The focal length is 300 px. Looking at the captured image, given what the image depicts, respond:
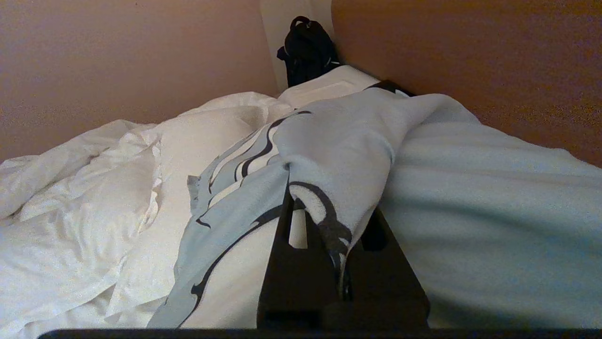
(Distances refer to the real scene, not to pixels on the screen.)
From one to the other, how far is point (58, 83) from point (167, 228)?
4.935 feet

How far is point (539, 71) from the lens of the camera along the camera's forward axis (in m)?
0.54

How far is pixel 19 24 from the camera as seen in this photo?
1486 mm

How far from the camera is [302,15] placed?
189.1cm

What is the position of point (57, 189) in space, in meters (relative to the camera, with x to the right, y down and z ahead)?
(-0.978, 0.074, 1.216)

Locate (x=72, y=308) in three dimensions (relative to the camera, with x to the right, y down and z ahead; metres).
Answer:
(-0.597, 0.360, 0.792)

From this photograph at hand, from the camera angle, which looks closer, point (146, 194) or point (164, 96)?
point (146, 194)

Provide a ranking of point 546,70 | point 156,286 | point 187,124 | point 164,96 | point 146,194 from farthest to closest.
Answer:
point 164,96 > point 187,124 > point 146,194 > point 156,286 > point 546,70

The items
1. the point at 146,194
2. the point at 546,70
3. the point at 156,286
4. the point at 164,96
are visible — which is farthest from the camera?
the point at 164,96

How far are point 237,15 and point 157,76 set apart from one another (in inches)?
24.52

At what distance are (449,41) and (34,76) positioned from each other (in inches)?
78.12

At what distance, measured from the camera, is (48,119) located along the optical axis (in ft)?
5.58

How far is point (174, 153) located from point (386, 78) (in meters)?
0.81

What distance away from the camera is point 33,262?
2.601 ft

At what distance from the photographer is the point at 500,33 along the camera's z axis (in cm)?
59.4

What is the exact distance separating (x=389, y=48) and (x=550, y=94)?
24.09 inches

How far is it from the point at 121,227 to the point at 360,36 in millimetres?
1108

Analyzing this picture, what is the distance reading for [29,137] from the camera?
169.6cm

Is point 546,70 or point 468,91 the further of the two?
point 468,91

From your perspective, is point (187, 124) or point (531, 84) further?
point (187, 124)

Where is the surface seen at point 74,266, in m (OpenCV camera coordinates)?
(-0.590, 0.248, 0.789)

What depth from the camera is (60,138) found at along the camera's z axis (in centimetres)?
175.7

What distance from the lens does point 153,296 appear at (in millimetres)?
691
